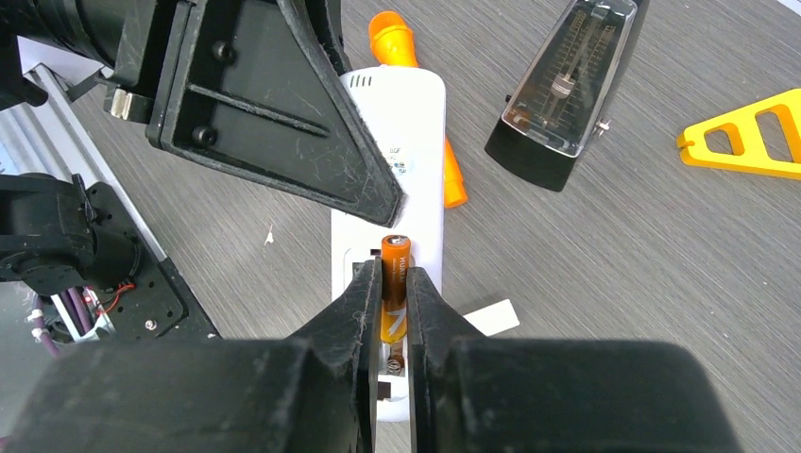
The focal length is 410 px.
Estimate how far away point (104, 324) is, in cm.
42.9
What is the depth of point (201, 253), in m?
0.443
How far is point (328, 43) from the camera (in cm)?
17.1
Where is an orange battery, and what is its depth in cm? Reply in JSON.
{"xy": [396, 244], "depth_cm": 14.0}
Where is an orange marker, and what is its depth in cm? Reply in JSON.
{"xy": [390, 33], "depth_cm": 43.8}
